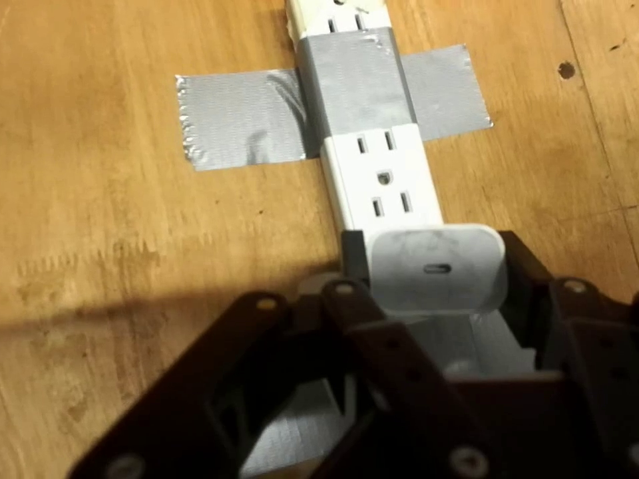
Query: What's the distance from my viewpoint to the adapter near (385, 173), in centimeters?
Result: The adapter near (385, 173) sits about 21.2 centimeters away.
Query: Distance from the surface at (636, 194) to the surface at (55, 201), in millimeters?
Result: That's roughly 282 millimeters.
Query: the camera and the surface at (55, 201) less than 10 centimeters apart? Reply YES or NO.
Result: NO
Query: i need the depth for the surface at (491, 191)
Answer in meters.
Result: That's 0.240 meters.
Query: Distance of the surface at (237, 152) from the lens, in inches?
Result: The camera is 9.2 inches from the surface at (237, 152).
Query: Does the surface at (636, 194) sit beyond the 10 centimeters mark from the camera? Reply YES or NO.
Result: YES
